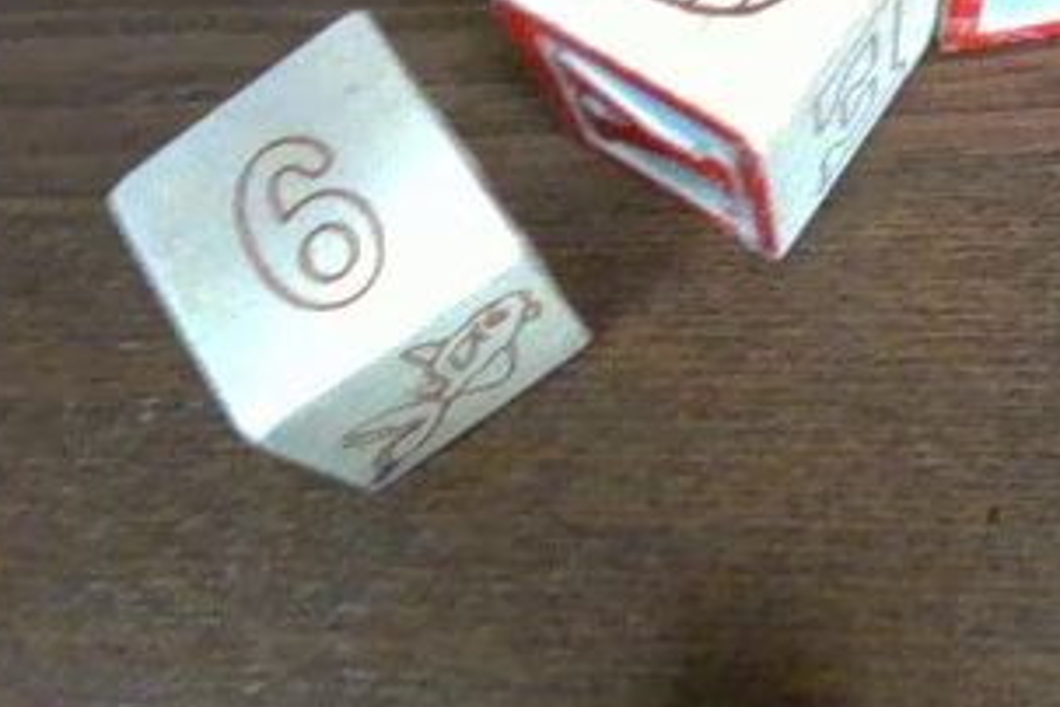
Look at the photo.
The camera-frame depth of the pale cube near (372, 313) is 10.4 centimetres.
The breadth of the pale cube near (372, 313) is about 3.1 centimetres.
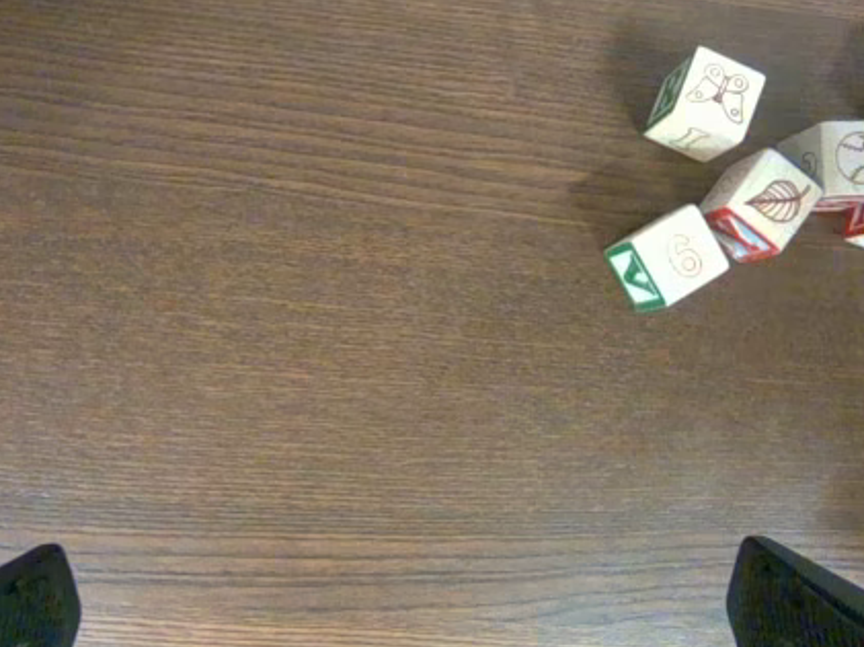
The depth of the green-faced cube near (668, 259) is 25.7 centimetres.
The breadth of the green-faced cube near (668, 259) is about 3.8 centimetres.
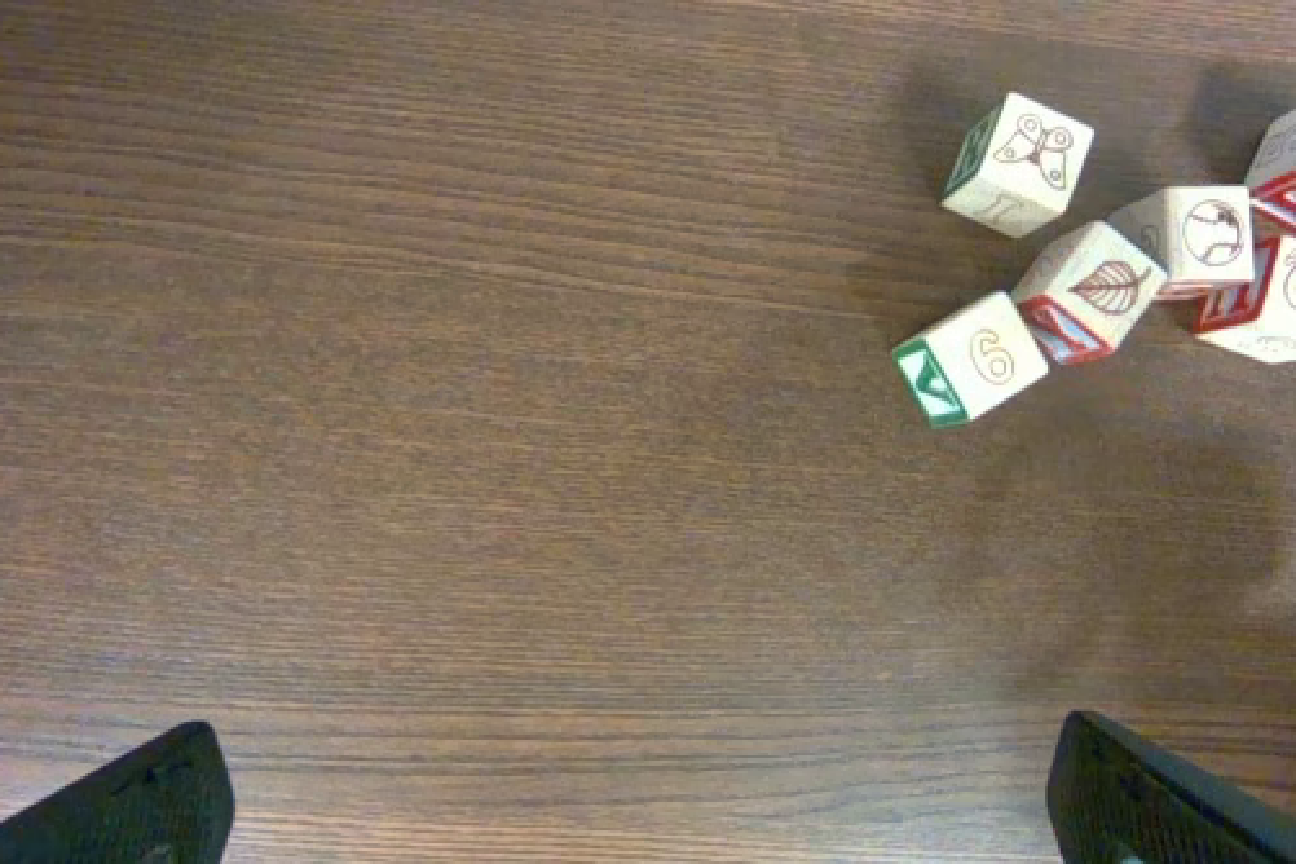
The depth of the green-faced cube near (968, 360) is 25.6 centimetres.
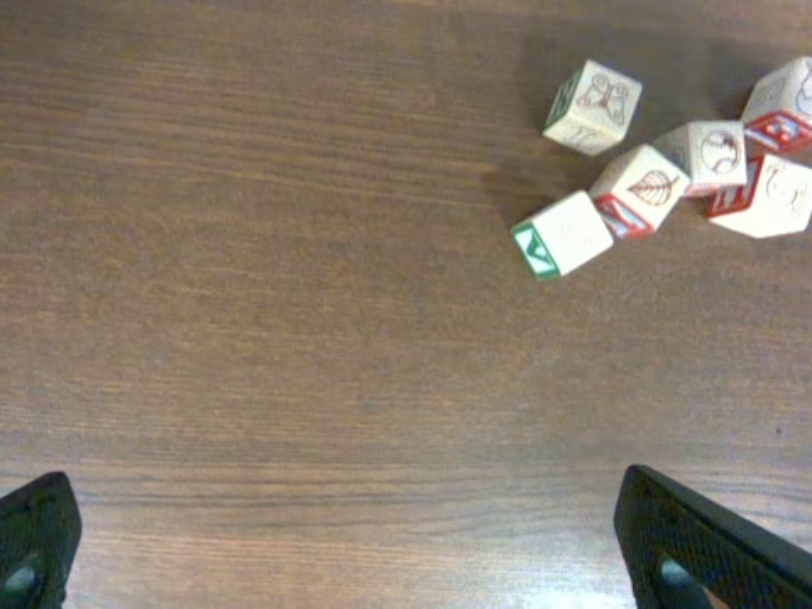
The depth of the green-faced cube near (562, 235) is 25.7 centimetres.
